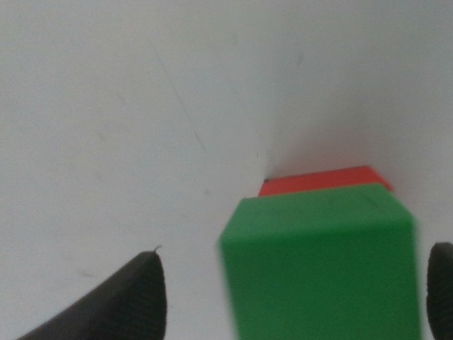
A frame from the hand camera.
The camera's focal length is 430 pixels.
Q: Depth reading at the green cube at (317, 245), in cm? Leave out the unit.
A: 11.8
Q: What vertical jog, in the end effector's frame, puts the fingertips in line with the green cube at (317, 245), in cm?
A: up by 0.8
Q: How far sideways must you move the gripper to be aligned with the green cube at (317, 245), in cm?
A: right by 0.5
